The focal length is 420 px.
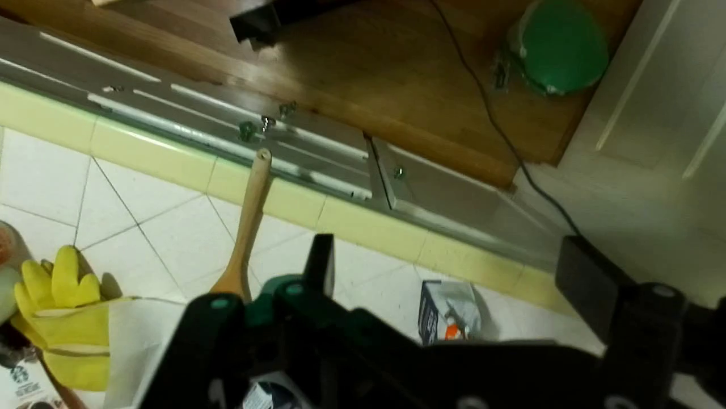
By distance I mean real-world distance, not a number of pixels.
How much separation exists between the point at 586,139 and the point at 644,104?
0.23 meters

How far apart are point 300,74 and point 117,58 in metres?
0.55

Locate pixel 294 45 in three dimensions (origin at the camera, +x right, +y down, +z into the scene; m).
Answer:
(-0.245, -0.549, 1.429)

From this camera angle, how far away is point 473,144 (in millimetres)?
1549

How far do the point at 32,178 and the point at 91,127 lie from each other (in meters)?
0.12

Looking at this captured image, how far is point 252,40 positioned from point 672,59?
49.97 inches

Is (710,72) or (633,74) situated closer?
(710,72)

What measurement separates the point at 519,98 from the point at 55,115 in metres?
1.38

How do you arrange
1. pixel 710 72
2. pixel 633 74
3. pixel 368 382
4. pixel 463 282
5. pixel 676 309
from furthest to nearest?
pixel 633 74, pixel 710 72, pixel 463 282, pixel 676 309, pixel 368 382

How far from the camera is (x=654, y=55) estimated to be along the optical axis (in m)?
1.23

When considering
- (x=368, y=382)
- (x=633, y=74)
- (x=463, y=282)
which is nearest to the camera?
(x=368, y=382)

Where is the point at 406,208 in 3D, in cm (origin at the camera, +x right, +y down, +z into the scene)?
(6.7, 0.4, 66.7)

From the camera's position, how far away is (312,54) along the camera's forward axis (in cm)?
143.9

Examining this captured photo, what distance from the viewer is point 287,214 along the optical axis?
23.15 inches

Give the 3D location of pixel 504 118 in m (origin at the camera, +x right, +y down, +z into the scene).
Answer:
(0.506, -0.317, 1.514)

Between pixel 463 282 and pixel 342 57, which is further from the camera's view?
pixel 342 57

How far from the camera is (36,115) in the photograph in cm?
55.0

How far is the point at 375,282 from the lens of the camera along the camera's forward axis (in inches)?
24.52

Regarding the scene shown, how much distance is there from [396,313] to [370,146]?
30.31 inches

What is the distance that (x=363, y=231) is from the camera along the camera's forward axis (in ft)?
1.95

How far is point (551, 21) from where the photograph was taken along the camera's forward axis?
4.135ft

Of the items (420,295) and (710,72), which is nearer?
(420,295)

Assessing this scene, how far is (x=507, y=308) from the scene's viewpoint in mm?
638
